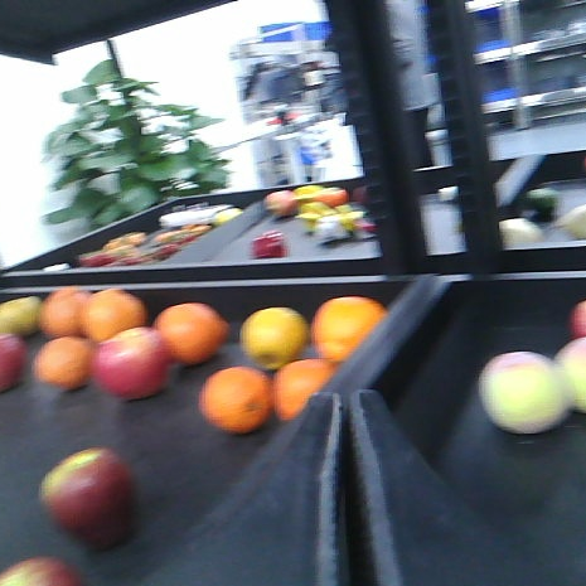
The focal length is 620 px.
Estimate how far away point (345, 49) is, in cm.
82.8
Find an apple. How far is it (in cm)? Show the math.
Position in the image: (88, 490)
Opposite edges: (71, 455), (115, 544)
Span in pixels = √((115 - 71)² + (544 - 455)²) = 99 px
Actual span ≈ 8.9 cm
Distance = focal length · actual span / span in pixels = 620 · 8.9 / 99 = 55.7 cm
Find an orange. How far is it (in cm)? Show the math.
Position in the image: (193, 328)
Opposite edges: (179, 304), (209, 357)
Span in pixels = √((209 - 179)² + (357 - 304)²) = 61 px
Actual span ≈ 9.1 cm
Distance = focal length · actual span / span in pixels = 620 · 9.1 / 61 = 92.5 cm
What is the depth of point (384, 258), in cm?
92.5
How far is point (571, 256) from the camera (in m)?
0.868
